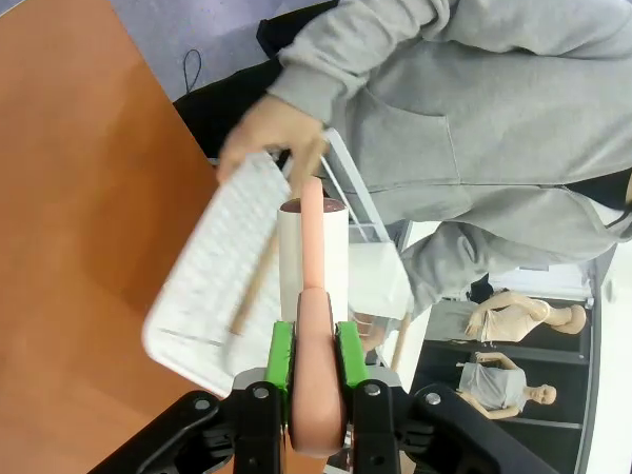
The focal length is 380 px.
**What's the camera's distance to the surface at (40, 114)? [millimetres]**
Approximately 318 mm.

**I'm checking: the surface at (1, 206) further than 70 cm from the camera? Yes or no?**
no

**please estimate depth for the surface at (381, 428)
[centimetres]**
9.0 cm or so.

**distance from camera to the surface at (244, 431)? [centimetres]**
9.0 cm.

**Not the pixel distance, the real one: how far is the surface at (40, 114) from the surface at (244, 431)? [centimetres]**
My estimate is 40.1 cm.

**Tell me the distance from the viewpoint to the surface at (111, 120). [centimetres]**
The camera is 39.9 cm from the surface at (111, 120).

